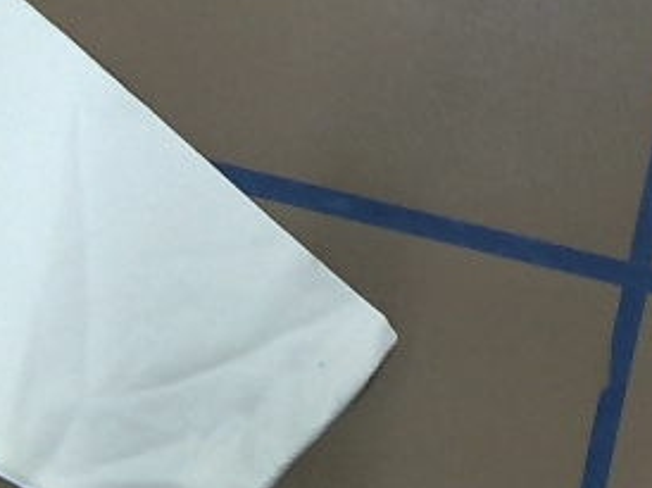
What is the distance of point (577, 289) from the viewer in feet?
1.364

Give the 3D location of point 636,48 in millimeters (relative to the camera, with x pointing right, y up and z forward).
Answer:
(124, 79, 429)

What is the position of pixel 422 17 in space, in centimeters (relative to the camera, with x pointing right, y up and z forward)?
(3.8, 9.1, 43.9)

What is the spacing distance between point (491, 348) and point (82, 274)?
157mm

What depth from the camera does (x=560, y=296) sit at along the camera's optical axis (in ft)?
1.364

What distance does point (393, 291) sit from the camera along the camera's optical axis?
42.3cm

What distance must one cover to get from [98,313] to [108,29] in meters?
0.112

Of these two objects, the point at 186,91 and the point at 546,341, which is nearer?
the point at 546,341

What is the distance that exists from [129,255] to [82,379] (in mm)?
49

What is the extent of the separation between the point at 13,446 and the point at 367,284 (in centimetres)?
14.2

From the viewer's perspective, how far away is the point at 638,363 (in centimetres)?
40.9

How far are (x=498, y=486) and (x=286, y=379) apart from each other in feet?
0.291

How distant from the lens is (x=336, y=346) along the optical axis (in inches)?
16.49

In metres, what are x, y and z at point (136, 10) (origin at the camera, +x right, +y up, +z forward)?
(-0.074, 0.092, 0.450)

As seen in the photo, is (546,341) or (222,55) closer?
(546,341)

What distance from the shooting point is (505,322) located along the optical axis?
416mm

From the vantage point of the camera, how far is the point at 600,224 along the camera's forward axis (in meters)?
0.419

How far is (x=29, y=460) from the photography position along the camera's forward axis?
1.386 ft

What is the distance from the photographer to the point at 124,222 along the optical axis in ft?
1.429

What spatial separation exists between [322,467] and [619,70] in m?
0.194
